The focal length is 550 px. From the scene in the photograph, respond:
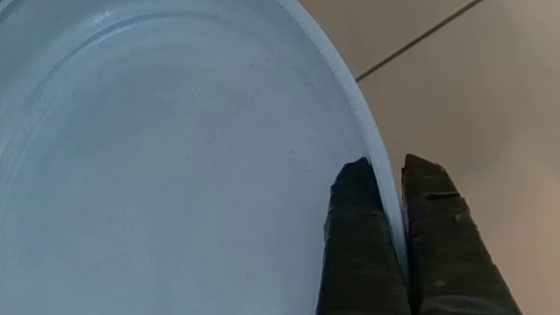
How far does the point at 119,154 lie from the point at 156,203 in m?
0.02

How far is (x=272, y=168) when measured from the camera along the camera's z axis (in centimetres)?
16.7

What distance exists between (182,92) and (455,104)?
0.611ft

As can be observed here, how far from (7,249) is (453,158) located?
23.7cm

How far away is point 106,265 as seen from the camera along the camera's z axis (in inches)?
8.02

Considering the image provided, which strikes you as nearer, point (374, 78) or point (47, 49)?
point (47, 49)

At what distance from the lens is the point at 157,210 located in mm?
194

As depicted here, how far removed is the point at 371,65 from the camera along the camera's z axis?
14.52 inches

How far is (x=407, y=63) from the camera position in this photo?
0.34 meters

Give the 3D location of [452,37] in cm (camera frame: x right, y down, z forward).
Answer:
(9.9, -6.8, 30.6)

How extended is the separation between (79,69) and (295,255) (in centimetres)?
10.5

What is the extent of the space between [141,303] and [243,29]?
0.332 feet

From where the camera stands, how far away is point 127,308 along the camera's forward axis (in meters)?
0.20

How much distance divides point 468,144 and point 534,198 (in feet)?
0.17

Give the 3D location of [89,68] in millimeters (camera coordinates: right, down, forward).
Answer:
(-66, -31, 204)

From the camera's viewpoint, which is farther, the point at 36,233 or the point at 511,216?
the point at 511,216

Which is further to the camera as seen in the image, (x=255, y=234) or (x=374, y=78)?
(x=374, y=78)

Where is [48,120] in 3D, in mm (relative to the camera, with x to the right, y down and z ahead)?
(-83, -13, 213)

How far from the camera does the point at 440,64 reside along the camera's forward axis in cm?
31.8

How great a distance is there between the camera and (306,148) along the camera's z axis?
0.16 m

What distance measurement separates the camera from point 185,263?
18.7 cm
